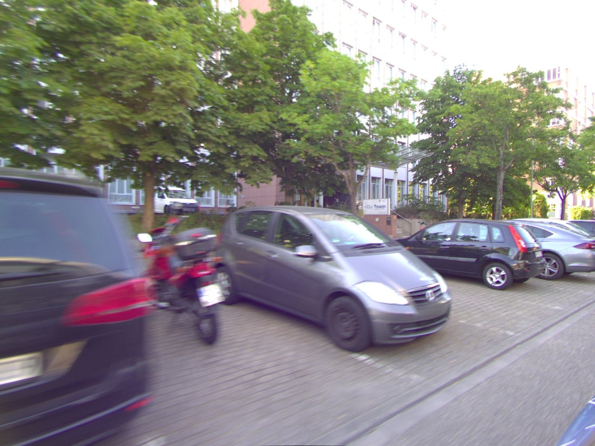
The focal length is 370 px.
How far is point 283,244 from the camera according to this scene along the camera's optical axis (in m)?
5.17

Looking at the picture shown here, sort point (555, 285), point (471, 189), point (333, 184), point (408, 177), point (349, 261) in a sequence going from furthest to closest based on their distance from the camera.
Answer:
point (408, 177), point (471, 189), point (333, 184), point (555, 285), point (349, 261)

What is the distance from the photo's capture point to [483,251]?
315 inches

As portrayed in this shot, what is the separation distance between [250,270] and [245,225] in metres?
0.76

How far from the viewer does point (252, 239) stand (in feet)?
18.3

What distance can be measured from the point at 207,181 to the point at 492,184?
20.6m

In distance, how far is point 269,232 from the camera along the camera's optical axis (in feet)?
17.4

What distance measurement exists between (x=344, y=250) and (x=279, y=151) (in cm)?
1213

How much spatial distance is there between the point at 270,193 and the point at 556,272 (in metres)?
18.8

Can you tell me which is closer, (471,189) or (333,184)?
(333,184)

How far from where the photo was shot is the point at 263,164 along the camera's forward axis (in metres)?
14.6

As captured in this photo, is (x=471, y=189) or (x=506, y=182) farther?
(x=471, y=189)

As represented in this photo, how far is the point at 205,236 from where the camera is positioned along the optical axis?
3878 mm

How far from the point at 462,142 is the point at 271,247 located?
2307 cm

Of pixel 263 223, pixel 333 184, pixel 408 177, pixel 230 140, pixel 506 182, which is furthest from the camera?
pixel 408 177

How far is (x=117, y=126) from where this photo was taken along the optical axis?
403 inches

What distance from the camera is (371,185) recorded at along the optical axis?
103 ft

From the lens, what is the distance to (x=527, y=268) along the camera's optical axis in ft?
24.6

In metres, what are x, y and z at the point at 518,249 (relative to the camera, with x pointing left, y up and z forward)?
(-4.60, -0.54, 7.61)

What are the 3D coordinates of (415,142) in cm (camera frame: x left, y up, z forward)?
(-863, 568, 2683)

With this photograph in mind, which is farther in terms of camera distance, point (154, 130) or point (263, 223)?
point (154, 130)

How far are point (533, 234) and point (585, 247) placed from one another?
2009mm

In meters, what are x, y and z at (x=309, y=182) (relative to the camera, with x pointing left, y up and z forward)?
(-0.53, 1.70, 16.07)
